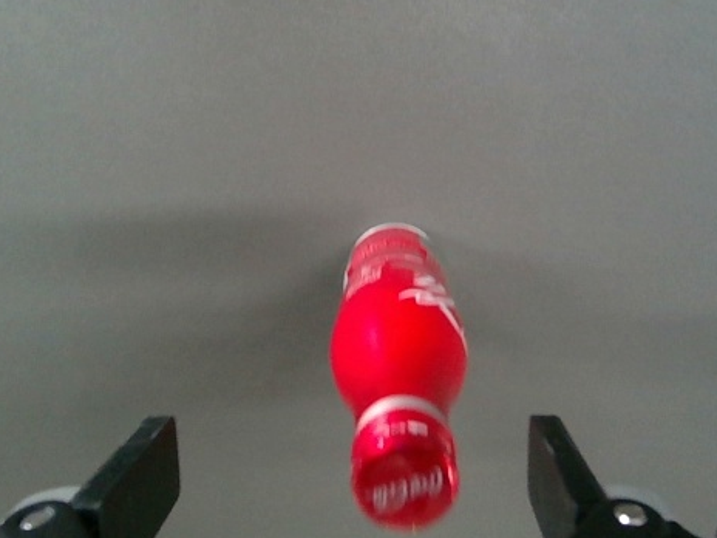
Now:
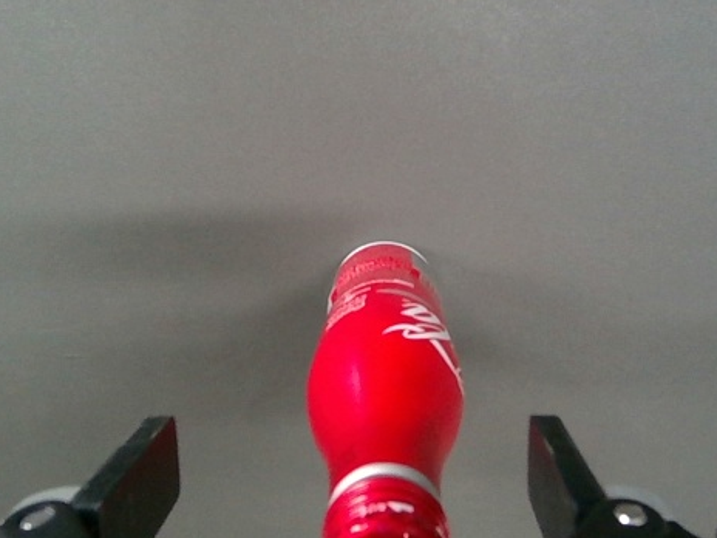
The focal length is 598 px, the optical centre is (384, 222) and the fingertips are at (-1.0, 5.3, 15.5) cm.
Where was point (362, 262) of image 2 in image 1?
[375, 241]
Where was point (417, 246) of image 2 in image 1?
[425, 229]
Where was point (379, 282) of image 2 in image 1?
[392, 257]
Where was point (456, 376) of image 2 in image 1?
[461, 337]
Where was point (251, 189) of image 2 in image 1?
[271, 177]
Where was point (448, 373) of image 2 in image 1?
[455, 334]
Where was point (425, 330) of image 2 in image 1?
[435, 295]
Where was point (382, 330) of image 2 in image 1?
[396, 296]
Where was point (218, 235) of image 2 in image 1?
[239, 221]
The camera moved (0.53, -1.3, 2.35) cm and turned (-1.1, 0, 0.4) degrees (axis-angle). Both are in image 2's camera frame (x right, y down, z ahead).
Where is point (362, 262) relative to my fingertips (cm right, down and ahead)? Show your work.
In image 1: (375, 241)
Lens distortion: small
Corrected for the turn = (375, 241) rotated by (1.1, 0, -0.4) degrees = (375, 230)
Shift in y = 230 - 262 = -32 px
Pixels from centre = 230 - 222 = 8 px
Depth = (focal length · move down - pixels from centre · move ahead) / shift = (598 · (-1.3) - 8 · 2.35) / (-32) = (-777.4 - 18.8) / (-32) = -796.2 / (-32) = 24.9 cm
Right of the camera = (x - centre x) · depth / focal length = (362 - 384) · 24.9 / 598 = -0.9 cm
Down from the camera = (y - centre y) · depth / focal length = (262 - 222) · 24.9 / 598 = 1.7 cm
Offset = (right, down, depth) - fingertips = (-0.9, 1.7, 24.9) - (-1.0, 5.3, 15.5) = (0.1, -3.6, 9.4) cm
Between the fingers? no
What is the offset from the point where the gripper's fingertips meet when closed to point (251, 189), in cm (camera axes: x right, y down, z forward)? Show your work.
In image 1: (271, 177)
Lens distortion: small
Corrected for the turn = (271, 177) rotated by (1.1, 0, -0.4) degrees = (270, 166)
Shift in y = 166 - 189 = -23 px
Pixels from centre = 166 - 222 = -56 px
Depth = (focal length · move down - pixels from centre · move ahead) / shift = (598 · (-1.3) - (-56) · 2.35) / (-23) = (-777.4 - (-131.6)) / (-23) = -645.8 / (-23) = 28.1 cm
Right of the camera = (x - centre x) · depth / focal length = (251 - 384) · 28.1 / 598 = -6.2 cm
Down from the camera = (y - centre y) · depth / focal length = (189 - 222) · 28.1 / 598 = -1.6 cm
Offset = (right, down, depth) - fingertips = (-6.2, -1.6, 28.1) - (-1.0, 5.3, 15.5) = (-5.2, -6.9, 12.6) cm
Between the fingers? no
